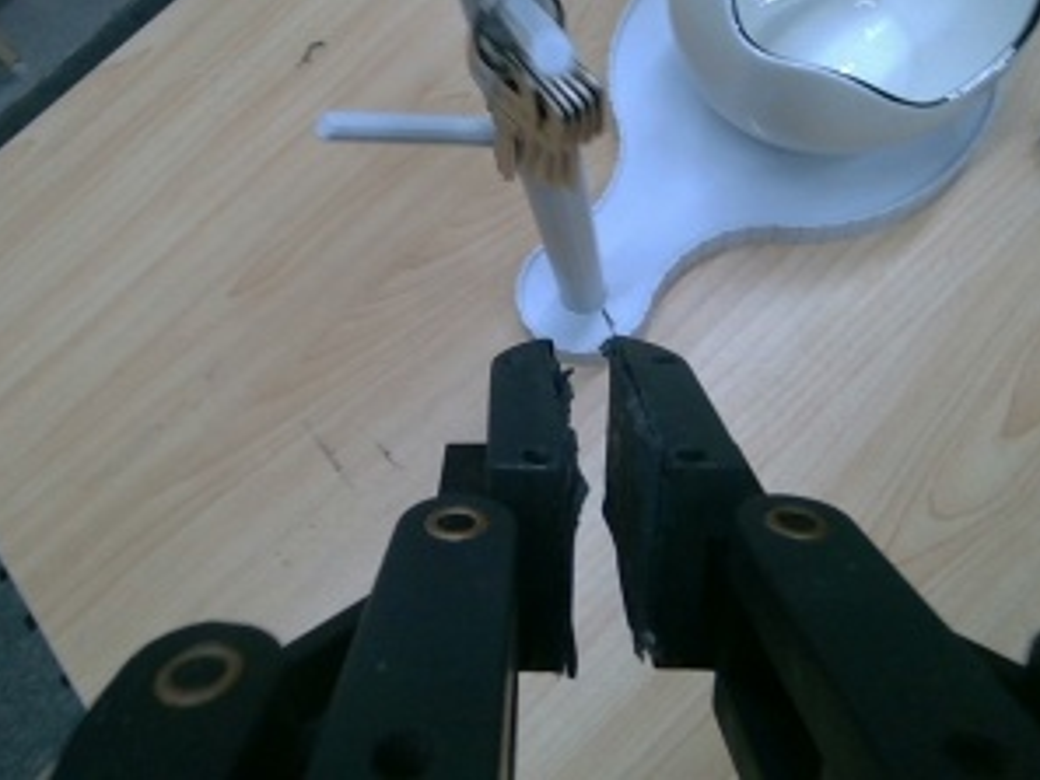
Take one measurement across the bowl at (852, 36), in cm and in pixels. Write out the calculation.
Real size ≈ 11.5 cm
Edges: (681, 47), (1020, 47)
Size in pixels = 1020 - 681 = 339 px
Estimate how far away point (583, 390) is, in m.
0.33
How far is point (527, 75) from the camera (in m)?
0.16
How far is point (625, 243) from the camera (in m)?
0.33
